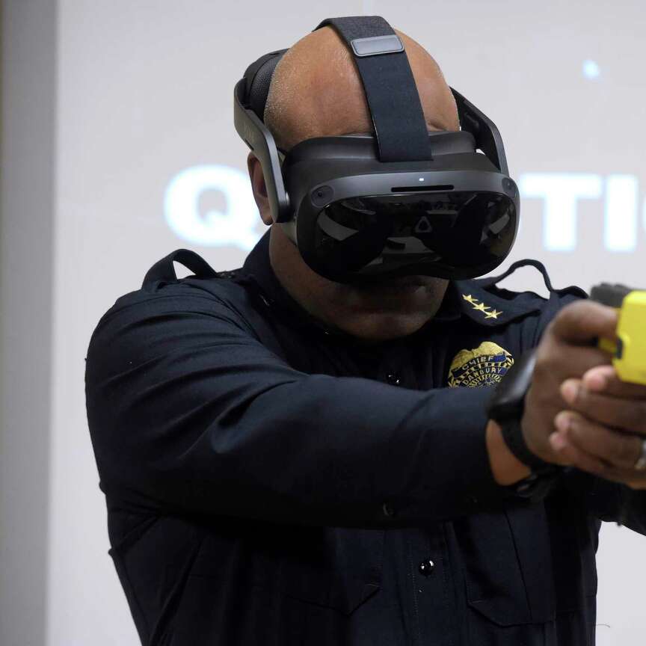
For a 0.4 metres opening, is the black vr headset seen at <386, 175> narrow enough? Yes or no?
yes
